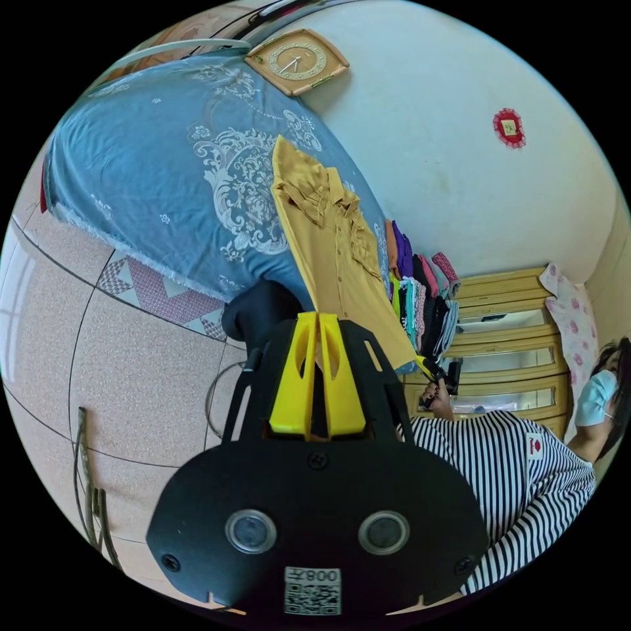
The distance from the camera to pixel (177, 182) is 7 in.
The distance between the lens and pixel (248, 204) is 11 in.
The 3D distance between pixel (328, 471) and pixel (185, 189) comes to 13 in.
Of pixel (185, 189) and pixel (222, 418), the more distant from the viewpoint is pixel (222, 418).
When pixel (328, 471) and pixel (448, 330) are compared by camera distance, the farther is pixel (448, 330).
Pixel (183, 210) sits 8 in from the camera.
